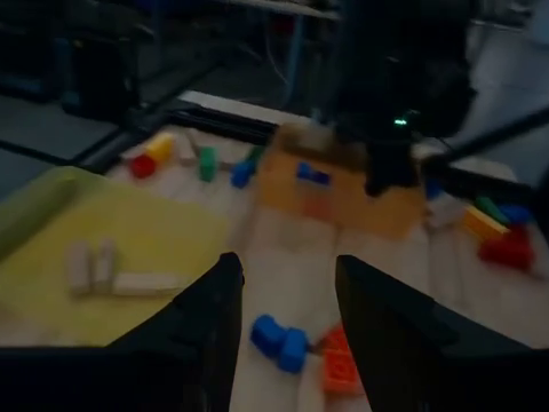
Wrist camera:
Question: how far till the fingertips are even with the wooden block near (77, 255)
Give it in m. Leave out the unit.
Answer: 0.292

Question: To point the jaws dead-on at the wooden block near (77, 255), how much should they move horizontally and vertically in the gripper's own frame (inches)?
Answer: 8.9 to the left, 5.7 down

